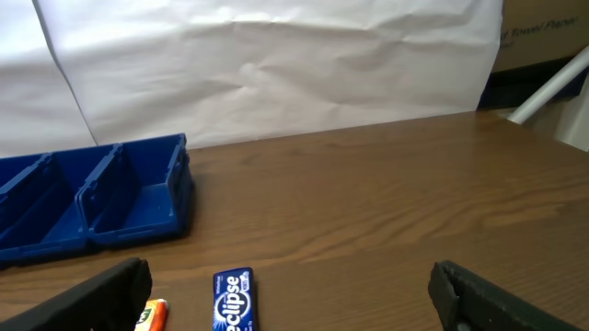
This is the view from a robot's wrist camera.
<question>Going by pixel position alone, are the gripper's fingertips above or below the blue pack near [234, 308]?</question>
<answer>above</answer>
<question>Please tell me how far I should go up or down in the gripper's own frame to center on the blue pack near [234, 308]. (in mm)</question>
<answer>156mm down</answer>
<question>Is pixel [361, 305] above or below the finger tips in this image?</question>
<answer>below</answer>
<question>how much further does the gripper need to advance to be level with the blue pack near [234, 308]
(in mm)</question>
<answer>97mm</answer>
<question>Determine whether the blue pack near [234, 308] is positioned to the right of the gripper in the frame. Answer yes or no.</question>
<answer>no</answer>
